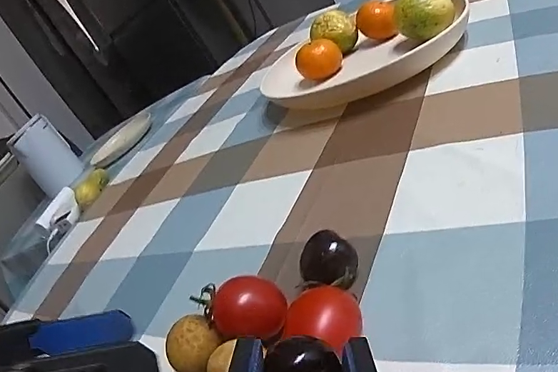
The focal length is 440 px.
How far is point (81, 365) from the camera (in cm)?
13.8
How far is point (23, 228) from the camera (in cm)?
111.3
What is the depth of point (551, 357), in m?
0.12
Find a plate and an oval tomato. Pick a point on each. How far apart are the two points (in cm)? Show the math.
Plate: pixel (130, 133), depth ≈ 103.7 cm
Oval tomato: pixel (325, 313), depth ≈ 15.0 cm
Gap in the image plane ≈ 53.9 cm
Depth gap = 103.7 − 15.0 = 88.7 cm
Distance = √(gap in the image plane² + depth gap²) = √(53.9² + 88.7²) = 103.8 cm
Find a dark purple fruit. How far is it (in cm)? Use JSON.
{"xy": [301, 368], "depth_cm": 12.2}
